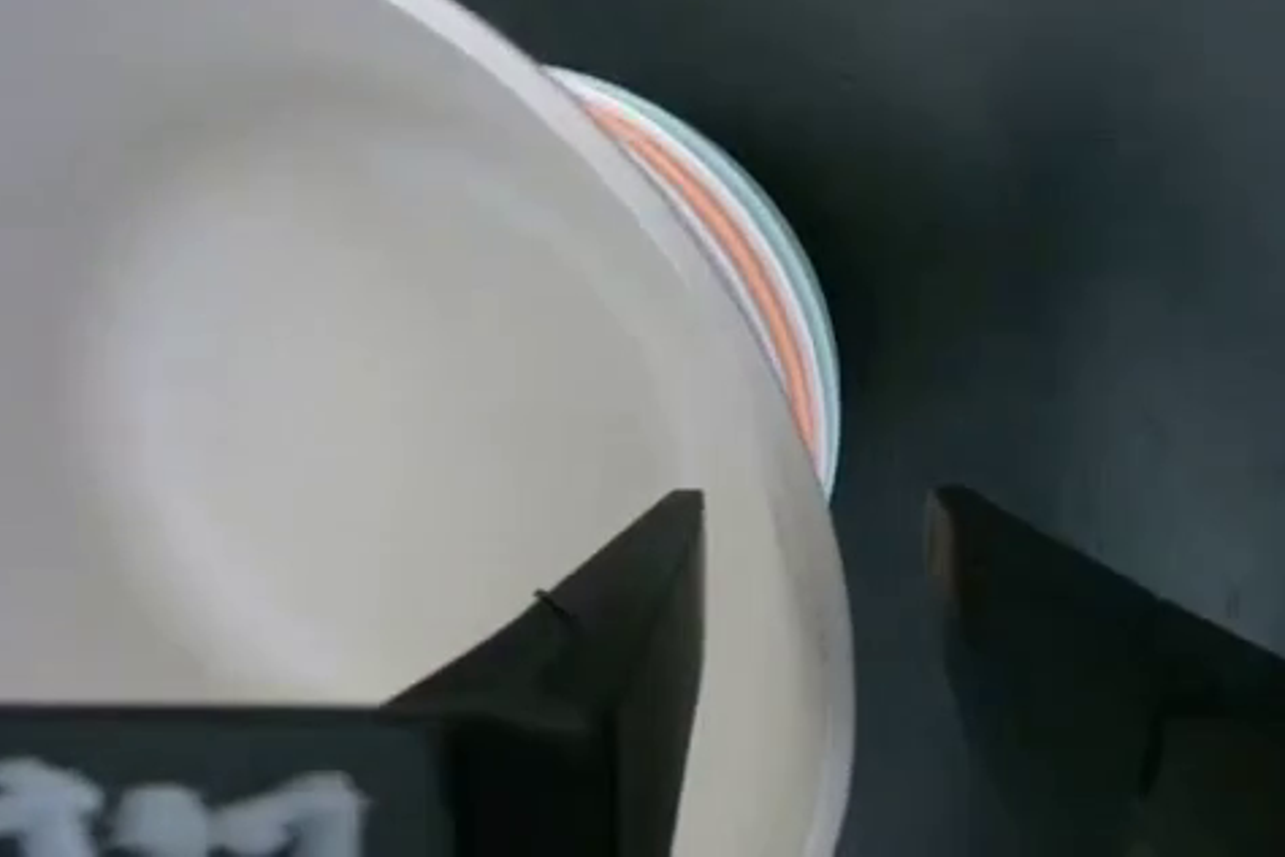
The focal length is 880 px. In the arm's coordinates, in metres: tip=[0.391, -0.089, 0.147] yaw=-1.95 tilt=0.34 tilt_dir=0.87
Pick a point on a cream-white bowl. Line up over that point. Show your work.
Cream-white bowl: at (267, 370)
Spot straight below the gripper: (942, 310)
Gap right in the image ~ -0.108 m
Gap up in the image ~ 0.006 m, ignoring height (the point only appears below the landing spot because of the viewpoint)
Image right, in the arm's axes = (cos(yaw), sin(yaw)) = (cos(-1.95), sin(-1.95)) = (-0.370, -0.929)
Image up, in the arm's axes = (-sin(yaw), cos(yaw)) = (0.929, -0.370)
Move = gap right * image right + gap up * image up = -0.108 * (-0.370, -0.929) + 0.006 * (0.929, -0.370) = (0.046, 0.098) m
New position = tip + move = (0.391, -0.089) + (0.046, 0.098) = (0.437, 0.009) m
Length of the move = sqrt(0.046**2 + 0.098**2) = 0.108 m
Lined up before moving (within 0.02 m)? 0.108 >= 0.02, so no
